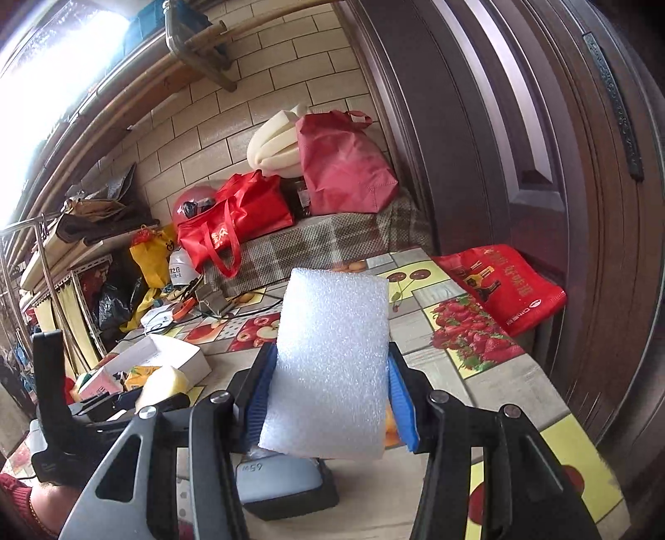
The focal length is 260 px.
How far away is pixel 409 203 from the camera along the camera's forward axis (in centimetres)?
64.2

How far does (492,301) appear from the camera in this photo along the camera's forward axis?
486 mm

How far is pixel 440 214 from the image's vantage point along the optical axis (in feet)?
2.115

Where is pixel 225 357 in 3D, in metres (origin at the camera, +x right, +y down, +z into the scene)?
(-0.169, 0.123, 0.383)

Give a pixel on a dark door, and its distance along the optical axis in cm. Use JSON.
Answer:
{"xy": [520, 146], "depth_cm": 38.1}

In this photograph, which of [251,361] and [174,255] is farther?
[174,255]

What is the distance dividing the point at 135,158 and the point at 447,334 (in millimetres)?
1593

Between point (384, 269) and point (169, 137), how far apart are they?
123.8 cm

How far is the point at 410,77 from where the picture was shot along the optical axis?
1.709ft

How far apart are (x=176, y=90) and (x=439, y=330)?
146.8 centimetres

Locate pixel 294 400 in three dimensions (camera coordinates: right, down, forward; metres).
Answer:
(-0.014, 0.049, 0.098)

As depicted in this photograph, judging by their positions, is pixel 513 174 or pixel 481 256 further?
pixel 481 256

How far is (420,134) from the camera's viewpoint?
22.81 inches

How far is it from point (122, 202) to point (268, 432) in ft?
4.555

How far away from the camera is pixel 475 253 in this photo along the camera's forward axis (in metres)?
0.619

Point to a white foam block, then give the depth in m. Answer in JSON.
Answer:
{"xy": [333, 366], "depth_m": 0.105}

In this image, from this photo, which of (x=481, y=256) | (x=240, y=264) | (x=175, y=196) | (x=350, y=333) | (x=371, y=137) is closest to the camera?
(x=350, y=333)

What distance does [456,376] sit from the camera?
210mm

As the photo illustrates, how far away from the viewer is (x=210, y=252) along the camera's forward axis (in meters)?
0.740
